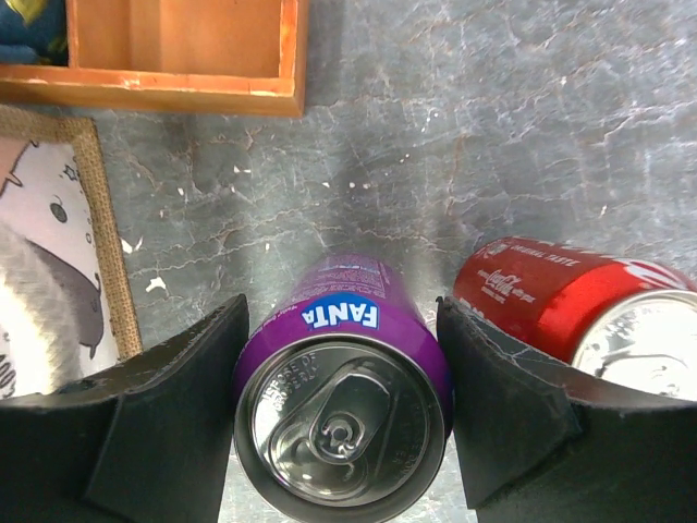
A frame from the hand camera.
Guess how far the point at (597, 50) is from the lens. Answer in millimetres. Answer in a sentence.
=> Looking through the camera, the point at (597, 50) is about 215 mm away.
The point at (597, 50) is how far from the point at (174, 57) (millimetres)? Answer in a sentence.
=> The distance separating the point at (174, 57) and the point at (597, 50) is roughly 213 mm.
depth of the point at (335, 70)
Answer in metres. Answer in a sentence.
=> Looking through the camera, the point at (335, 70) is about 0.214 m away.
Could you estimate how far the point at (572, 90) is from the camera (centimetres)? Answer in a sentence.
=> Measured from the camera, the point at (572, 90) is 21.7 cm away.
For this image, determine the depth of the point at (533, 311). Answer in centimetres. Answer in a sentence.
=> Measured from the camera, the point at (533, 311) is 13.8 cm away.
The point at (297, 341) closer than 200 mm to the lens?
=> yes
